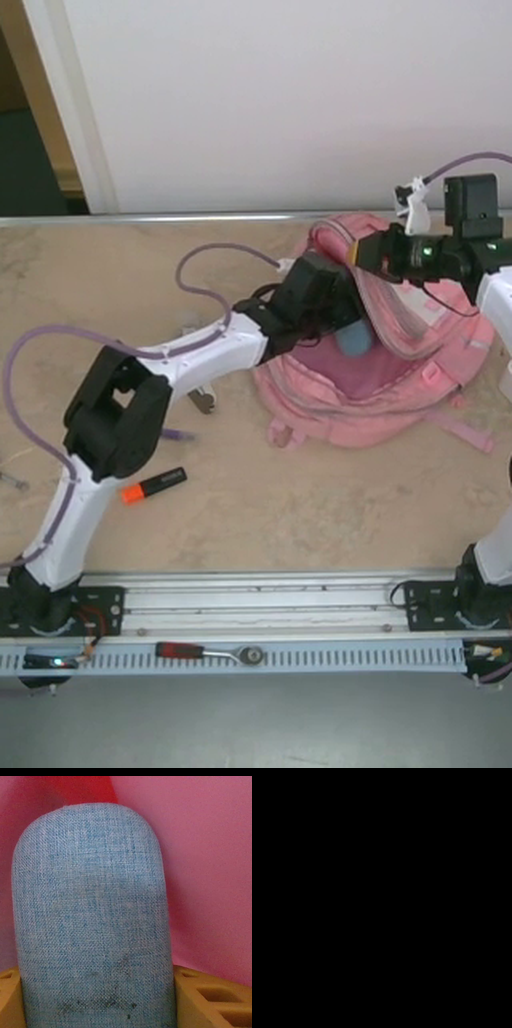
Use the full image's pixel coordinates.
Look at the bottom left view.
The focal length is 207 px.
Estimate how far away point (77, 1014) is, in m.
0.066
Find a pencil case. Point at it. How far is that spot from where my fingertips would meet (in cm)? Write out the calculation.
Where the fingertips would meet: pixel (101, 978), depth ≈ 9.3 cm
Pencil case: pixel (91, 912), depth ≈ 6.6 cm
Forward = object depth - fingertip depth = 6.6 - 9.3 = -2.7 cm
Right of the fingertips ≈ -0.4 cm
Down from the fingertips ≈ -3.1 cm
Total distance = √(forward² + right² + down²) = √((-2.7)² + (-0.4)² + (-3.1)²) = 4.1 cm
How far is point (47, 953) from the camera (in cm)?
6.7
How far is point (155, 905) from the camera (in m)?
0.069
